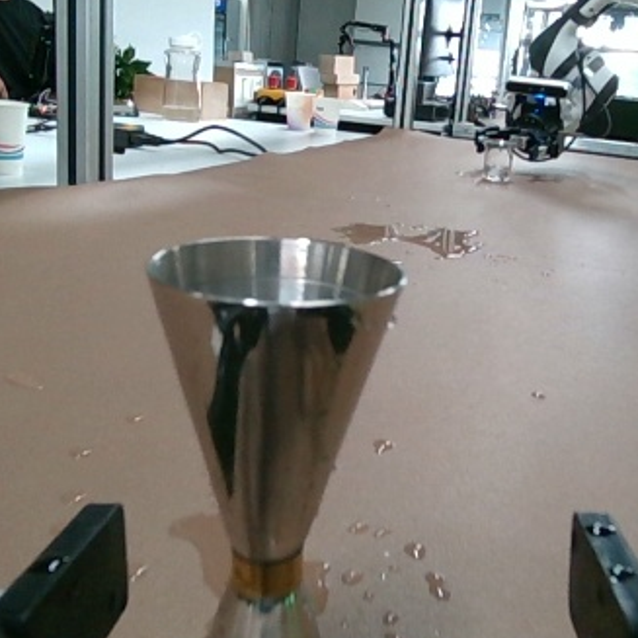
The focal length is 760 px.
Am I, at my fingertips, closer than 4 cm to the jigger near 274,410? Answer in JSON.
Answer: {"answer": false}
